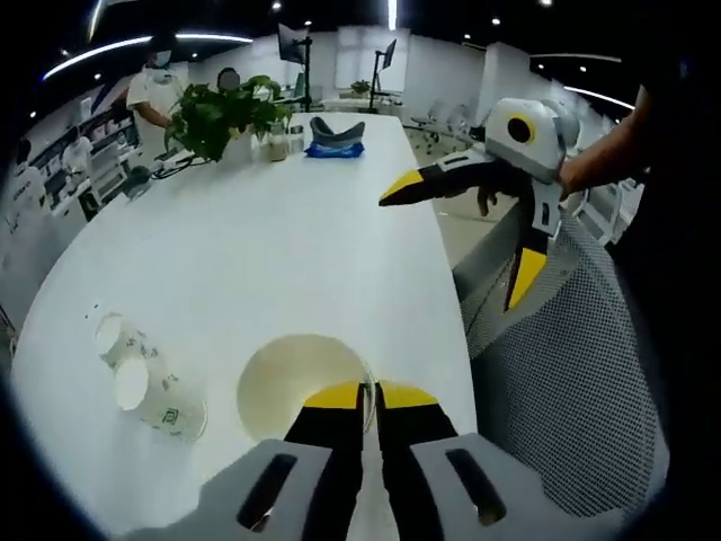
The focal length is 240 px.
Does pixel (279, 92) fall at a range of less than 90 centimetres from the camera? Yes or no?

Yes

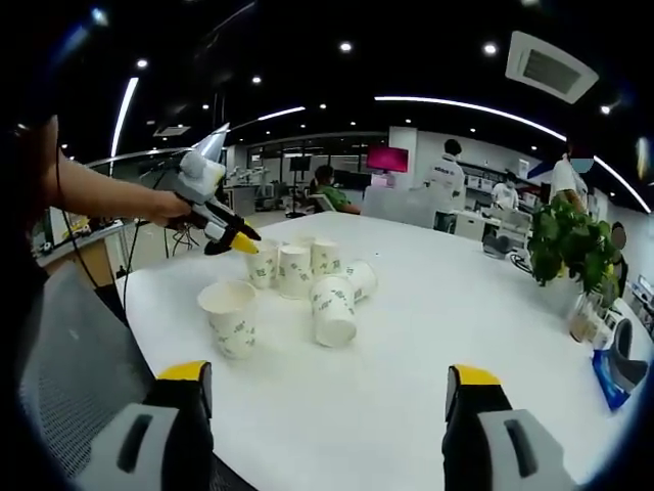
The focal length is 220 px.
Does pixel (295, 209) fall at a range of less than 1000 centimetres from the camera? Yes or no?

Yes

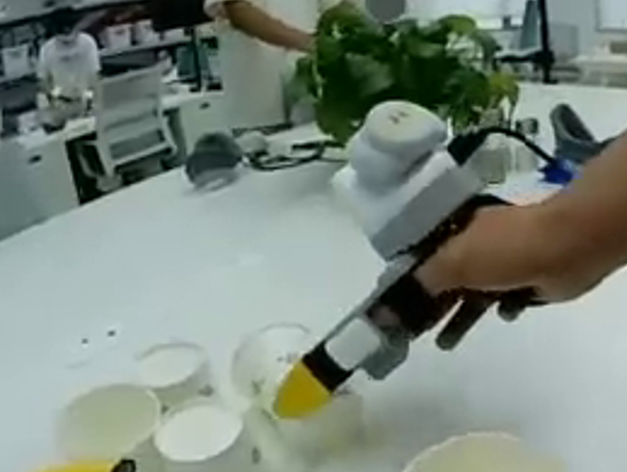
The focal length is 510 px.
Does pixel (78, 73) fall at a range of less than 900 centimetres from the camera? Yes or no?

Yes

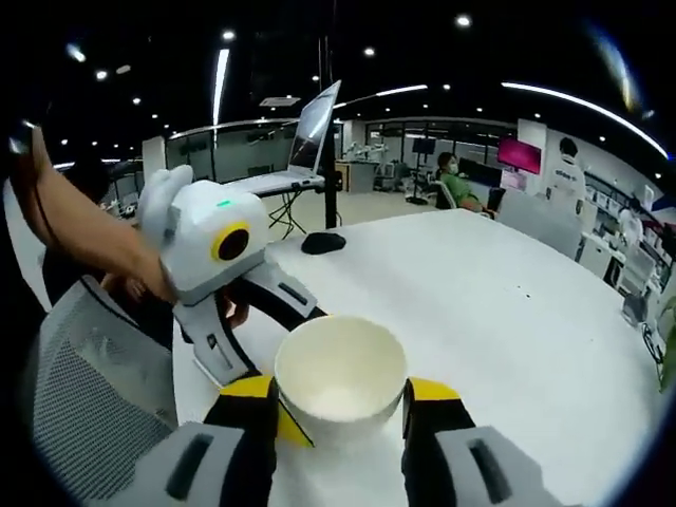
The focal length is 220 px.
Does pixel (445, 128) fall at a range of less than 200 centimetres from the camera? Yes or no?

No

